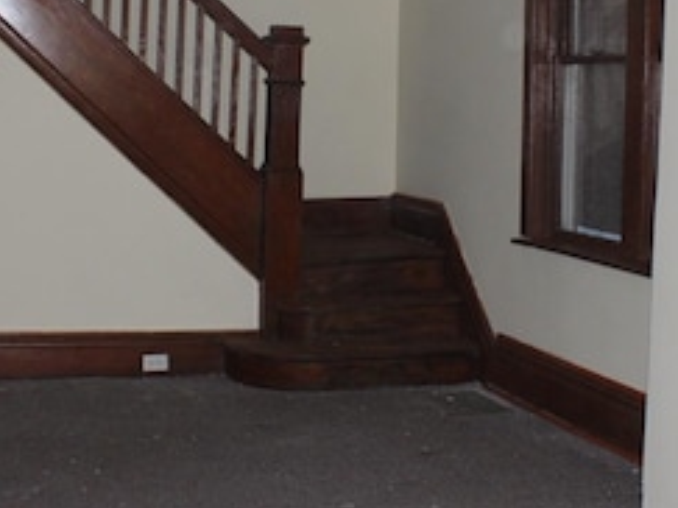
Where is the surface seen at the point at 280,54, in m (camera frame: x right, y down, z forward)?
(-0.26, -0.89, 5.93)

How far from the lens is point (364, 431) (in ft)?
16.8

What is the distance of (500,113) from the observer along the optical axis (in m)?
5.80

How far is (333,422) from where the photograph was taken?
525cm

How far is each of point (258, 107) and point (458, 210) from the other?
3.54ft

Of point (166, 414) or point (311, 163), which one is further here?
point (311, 163)

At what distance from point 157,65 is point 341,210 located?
1.36 metres

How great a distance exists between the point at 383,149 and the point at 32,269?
1987 mm

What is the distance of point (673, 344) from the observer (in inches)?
152

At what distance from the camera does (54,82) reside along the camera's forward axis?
5.85m

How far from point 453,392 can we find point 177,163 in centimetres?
159

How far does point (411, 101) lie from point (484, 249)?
1104mm

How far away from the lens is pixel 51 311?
6.03 m

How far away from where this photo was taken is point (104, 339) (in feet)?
19.8

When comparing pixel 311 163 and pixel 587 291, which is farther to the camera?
pixel 311 163

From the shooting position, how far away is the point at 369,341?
6.02 m

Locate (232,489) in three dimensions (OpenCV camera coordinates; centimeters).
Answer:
(-34, 76, 434)

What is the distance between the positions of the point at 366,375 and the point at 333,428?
28.6 inches

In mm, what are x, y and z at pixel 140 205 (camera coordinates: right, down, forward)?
(-897, -224, 6058)

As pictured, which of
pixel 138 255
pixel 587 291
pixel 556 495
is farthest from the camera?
pixel 138 255

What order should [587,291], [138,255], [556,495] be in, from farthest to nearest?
[138,255] → [587,291] → [556,495]

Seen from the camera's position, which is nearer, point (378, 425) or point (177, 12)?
point (378, 425)

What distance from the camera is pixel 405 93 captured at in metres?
6.84
